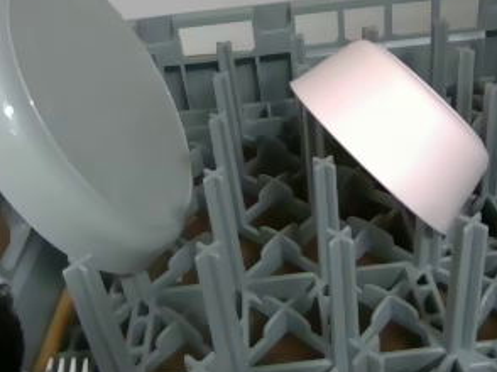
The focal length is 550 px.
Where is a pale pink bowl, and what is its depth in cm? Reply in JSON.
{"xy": [379, 109], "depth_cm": 26.5}
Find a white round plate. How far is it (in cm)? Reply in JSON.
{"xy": [65, 107], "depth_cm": 24.7}
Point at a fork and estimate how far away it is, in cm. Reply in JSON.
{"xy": [75, 369], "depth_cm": 24.5}
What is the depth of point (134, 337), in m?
0.28
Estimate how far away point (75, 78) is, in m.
0.26
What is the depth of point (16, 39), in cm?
23.2
